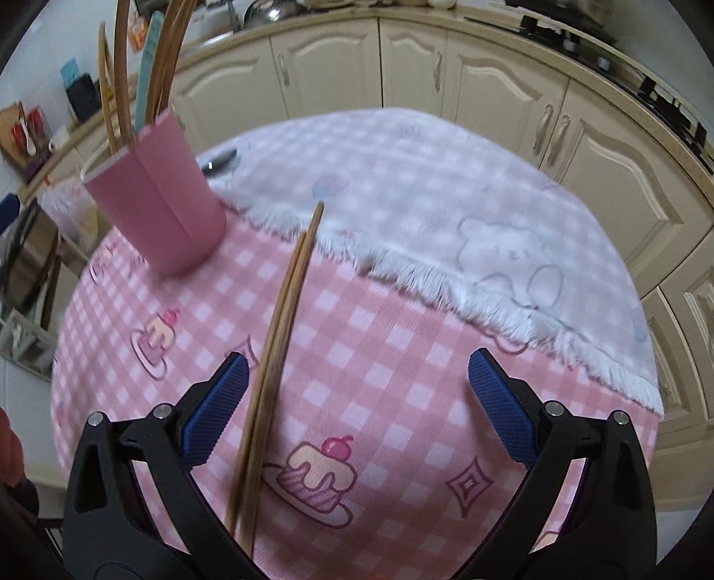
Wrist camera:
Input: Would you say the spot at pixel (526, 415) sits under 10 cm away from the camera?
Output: yep
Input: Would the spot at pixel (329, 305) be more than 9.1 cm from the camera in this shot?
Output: yep
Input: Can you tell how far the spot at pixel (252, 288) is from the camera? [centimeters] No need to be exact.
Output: Depth: 17 cm.
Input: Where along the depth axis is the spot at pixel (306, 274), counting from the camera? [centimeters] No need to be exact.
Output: 17 cm, roughly.
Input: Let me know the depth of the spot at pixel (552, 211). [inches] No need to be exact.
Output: Roughly 7 in from the viewpoint.
